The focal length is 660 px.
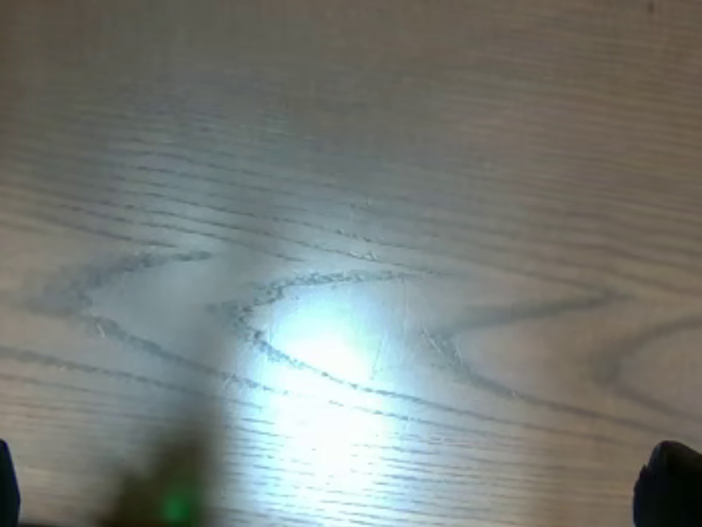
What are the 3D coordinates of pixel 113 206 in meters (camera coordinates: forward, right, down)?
(0.325, -0.121, -0.029)

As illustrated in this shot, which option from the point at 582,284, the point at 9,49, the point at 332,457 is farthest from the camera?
the point at 332,457

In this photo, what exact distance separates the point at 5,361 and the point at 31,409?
0.033m

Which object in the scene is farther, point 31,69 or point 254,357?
point 254,357

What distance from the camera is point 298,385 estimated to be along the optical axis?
36.8cm

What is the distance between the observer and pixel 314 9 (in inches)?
11.67

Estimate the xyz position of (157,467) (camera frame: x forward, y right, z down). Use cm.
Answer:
(38.3, -11.4, 12.0)

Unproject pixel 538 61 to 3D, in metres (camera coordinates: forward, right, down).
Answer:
(0.310, 0.088, -0.096)

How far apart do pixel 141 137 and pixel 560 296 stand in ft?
0.761

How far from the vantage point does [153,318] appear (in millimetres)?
349

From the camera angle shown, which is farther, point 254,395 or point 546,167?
point 254,395

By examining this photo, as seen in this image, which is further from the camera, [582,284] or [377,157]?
[582,284]

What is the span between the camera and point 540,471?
39.7cm

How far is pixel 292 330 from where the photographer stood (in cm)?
35.5

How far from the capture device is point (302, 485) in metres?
0.392

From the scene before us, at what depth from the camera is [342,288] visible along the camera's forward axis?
34.7 cm

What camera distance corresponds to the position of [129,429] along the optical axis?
1.223ft

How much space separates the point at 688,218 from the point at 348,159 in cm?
17.9

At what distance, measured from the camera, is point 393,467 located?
39.1cm

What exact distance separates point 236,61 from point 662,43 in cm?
20.1

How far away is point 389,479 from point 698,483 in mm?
327

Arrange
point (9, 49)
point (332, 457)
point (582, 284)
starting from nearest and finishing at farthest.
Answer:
point (9, 49)
point (582, 284)
point (332, 457)
